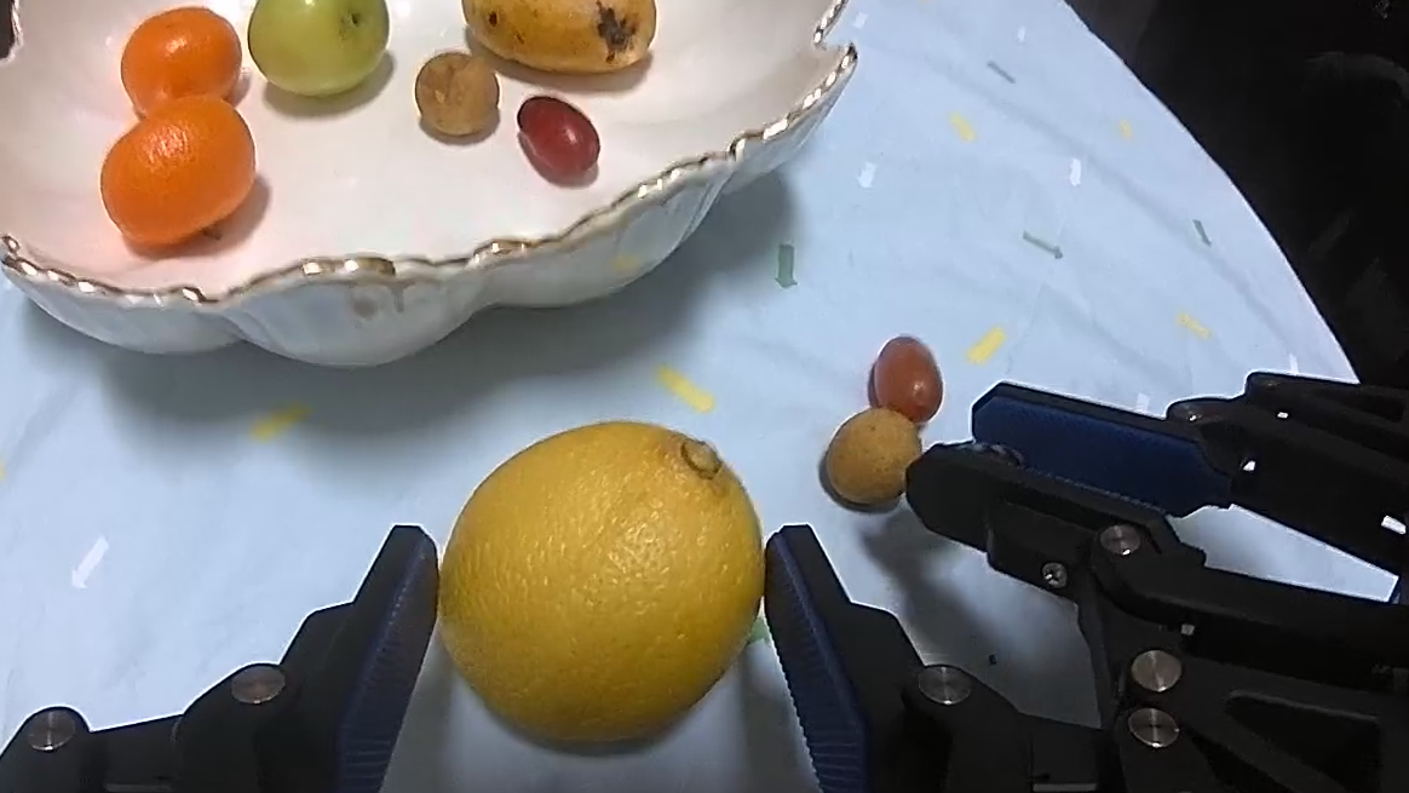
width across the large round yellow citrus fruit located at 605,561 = 51 millimetres.
